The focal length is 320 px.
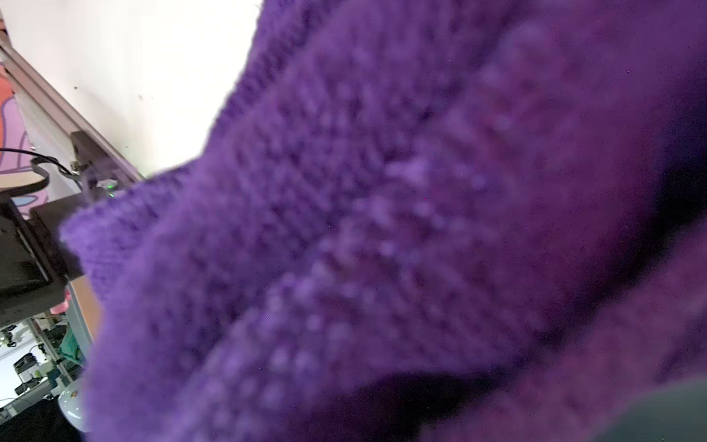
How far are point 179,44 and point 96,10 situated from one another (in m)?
0.102

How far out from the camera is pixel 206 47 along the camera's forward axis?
0.547 ft

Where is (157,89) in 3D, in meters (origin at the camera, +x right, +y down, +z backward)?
(-0.130, -0.082, -0.212)

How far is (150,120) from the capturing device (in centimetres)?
23.1

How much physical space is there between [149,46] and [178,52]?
33 mm

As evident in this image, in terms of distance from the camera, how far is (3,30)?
1.238 ft

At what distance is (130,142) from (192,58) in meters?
0.131

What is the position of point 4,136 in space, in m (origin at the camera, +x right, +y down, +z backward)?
(-0.469, -0.107, -0.438)

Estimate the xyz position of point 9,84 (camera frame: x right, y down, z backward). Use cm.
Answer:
(-44.1, -16.5, -41.3)

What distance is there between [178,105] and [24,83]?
33.8 cm

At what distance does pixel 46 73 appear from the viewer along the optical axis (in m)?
0.326

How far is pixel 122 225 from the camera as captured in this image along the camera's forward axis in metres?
0.067

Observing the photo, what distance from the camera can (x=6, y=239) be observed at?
240 mm

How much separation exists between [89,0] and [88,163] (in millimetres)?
145

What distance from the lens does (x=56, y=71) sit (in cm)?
30.7

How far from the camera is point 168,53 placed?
188mm

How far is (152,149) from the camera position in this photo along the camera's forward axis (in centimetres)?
24.7

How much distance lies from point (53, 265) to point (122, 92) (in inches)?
5.43
